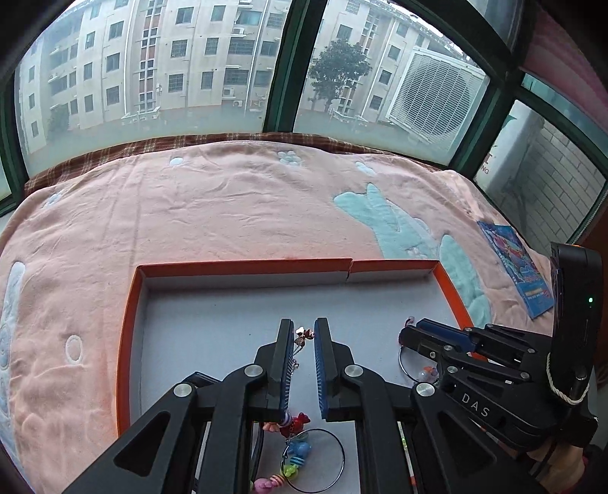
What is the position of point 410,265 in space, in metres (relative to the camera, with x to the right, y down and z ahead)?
(0.112, 0.001, 0.230)

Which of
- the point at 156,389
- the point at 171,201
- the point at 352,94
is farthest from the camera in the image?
the point at 352,94

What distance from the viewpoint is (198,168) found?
11.52 inches

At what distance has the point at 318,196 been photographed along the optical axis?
1.026 ft

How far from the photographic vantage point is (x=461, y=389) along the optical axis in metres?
0.089

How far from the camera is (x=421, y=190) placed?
0.418m

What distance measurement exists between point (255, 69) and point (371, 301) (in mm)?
407

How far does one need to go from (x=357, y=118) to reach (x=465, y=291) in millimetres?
407

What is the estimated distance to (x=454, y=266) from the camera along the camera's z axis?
0.290m

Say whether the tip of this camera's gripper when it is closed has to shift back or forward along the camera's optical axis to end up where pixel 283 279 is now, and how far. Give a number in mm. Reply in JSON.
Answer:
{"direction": "forward", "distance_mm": 70}

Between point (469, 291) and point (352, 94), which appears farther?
point (352, 94)

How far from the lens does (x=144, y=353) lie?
0.450ft

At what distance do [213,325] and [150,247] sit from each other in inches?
4.36

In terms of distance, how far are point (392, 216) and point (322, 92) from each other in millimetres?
279

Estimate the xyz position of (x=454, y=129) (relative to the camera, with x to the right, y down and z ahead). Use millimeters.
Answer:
(457, -414, 515)

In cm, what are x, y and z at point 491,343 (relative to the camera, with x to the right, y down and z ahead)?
(15.0, 6.3, 13.5)

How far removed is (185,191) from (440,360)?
1.031 feet

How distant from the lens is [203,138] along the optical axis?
341mm

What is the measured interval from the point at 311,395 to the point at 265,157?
1.106 feet

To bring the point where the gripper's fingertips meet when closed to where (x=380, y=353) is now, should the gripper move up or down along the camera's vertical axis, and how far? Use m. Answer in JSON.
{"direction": "down", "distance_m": 0.042}

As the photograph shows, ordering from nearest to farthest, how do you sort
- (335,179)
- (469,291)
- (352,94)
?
1. (469,291)
2. (335,179)
3. (352,94)

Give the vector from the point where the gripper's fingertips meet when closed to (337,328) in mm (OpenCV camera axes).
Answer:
(27, 19, 60)

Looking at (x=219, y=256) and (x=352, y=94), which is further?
(x=352, y=94)

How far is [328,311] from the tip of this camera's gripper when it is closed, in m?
0.073

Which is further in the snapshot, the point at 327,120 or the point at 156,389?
the point at 327,120

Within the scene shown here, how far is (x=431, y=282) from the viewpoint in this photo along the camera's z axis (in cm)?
24.6

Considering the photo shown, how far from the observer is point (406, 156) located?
0.554 m
